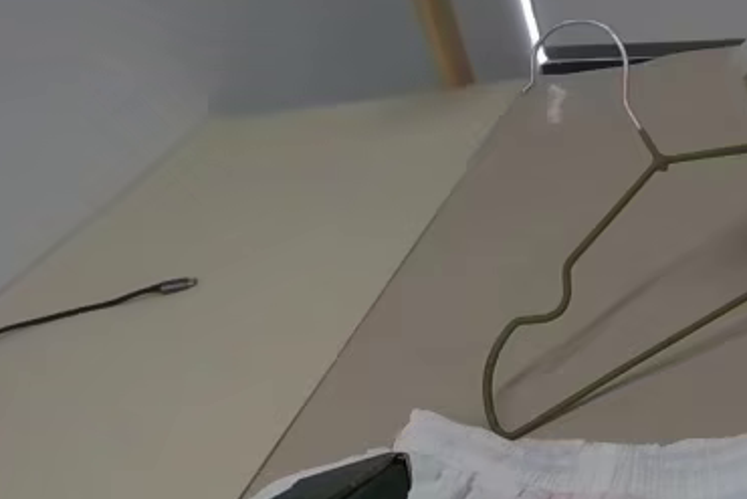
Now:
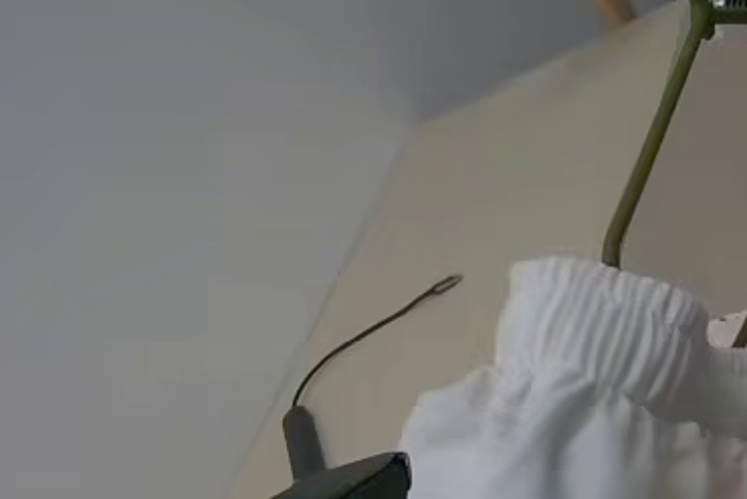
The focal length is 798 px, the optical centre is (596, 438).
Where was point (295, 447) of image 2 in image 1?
out of view
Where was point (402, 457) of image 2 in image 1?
on the gripper
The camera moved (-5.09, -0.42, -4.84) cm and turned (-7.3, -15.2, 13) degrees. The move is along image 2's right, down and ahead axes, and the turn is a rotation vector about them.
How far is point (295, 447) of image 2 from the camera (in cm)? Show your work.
In image 1: out of view, so can't triangulate
Depth by eye ≈ 67.9 cm
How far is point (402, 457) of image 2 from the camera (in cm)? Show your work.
In image 1: it moves with the camera, so can't triangulate
Depth by eye ≈ 10.5 cm
